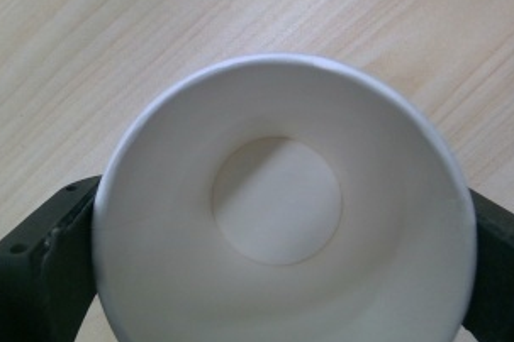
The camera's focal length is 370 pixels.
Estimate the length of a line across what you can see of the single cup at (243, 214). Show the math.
Actual span ≈ 7.5 cm
Edges: (94, 214), (472, 214)
Span in pixels = 472 - 94 = 378 px
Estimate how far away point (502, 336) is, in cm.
6.4
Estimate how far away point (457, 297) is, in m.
0.071
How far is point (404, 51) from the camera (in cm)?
15.8
